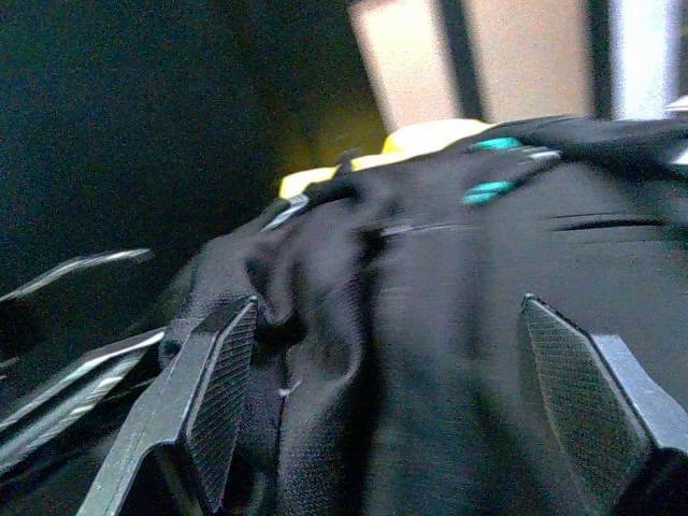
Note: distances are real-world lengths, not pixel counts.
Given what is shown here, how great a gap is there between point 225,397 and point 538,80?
3.104ft

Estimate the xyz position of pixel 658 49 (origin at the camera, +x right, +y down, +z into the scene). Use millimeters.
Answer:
(668, -433, 921)

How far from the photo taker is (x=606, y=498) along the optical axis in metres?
0.076

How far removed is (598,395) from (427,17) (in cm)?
81.8

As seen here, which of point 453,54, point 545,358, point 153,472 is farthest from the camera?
point 453,54

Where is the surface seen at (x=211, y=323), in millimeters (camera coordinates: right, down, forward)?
(-29, 15, 96)

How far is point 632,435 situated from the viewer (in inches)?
2.77

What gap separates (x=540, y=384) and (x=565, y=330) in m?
0.018

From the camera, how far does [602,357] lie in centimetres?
8.1

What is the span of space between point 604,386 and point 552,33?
37.85 inches

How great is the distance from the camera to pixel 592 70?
2.911 ft

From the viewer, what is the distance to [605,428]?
77 millimetres

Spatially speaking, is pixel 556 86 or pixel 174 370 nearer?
pixel 174 370

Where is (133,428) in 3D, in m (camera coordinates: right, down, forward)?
(-0.035, 0.029, 0.071)

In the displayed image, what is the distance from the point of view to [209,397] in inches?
3.09

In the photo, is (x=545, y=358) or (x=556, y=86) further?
(x=556, y=86)

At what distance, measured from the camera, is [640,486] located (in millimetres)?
69

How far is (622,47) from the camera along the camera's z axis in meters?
0.887

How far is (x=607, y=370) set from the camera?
0.259 feet

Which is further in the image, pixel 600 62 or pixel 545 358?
pixel 600 62

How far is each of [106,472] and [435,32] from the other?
0.850 m

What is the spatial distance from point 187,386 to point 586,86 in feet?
3.428

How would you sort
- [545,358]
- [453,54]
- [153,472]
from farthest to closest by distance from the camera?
1. [453,54]
2. [545,358]
3. [153,472]
